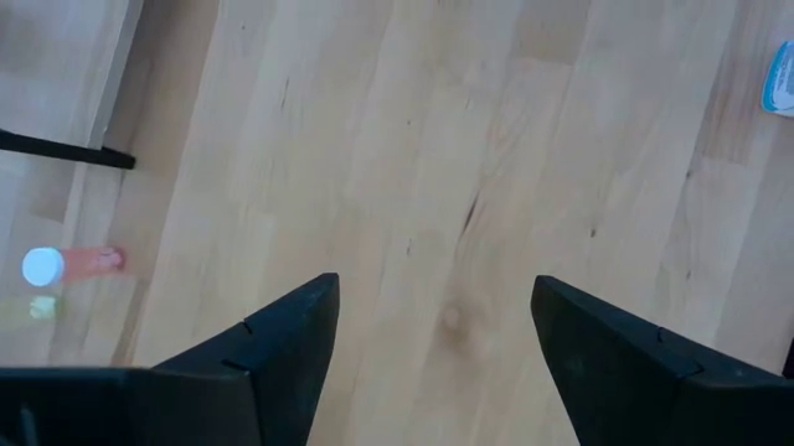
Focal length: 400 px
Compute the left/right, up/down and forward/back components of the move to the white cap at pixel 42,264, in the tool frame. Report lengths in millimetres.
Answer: left 263 / down 65 / forward 156
